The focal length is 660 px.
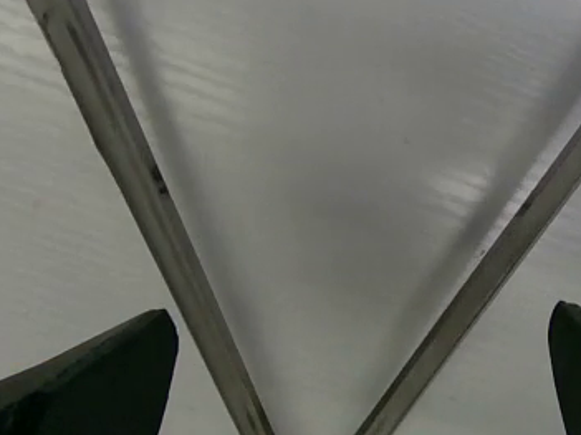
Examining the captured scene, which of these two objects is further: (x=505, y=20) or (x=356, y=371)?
(x=356, y=371)

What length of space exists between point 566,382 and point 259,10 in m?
0.124

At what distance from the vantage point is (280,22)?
18.4 centimetres

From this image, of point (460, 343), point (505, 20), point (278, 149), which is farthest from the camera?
point (460, 343)

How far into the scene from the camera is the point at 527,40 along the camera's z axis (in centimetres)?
17.8

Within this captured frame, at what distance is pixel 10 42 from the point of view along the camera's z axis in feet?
0.636

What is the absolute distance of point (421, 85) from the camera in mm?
186

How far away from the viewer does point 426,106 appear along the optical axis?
18.9 centimetres

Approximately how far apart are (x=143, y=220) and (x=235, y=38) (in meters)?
0.065

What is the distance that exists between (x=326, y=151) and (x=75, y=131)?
0.074 meters

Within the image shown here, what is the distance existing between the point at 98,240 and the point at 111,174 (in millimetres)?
24

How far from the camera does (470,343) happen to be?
0.221m

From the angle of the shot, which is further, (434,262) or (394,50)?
(434,262)

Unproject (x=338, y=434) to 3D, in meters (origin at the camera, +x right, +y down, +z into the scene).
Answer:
(0.018, 0.081, 0.243)

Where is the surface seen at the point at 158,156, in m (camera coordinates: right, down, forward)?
(-0.039, -0.018, 0.204)

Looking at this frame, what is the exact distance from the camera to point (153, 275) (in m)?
0.222

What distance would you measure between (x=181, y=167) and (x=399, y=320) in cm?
8.7

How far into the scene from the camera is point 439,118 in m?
0.190

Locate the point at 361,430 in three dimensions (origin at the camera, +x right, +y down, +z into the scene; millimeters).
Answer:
(27, 80, 241)

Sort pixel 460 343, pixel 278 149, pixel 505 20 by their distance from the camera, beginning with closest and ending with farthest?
pixel 505 20 < pixel 278 149 < pixel 460 343

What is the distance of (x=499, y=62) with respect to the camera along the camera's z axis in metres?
0.181

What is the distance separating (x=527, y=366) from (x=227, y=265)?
0.363 feet
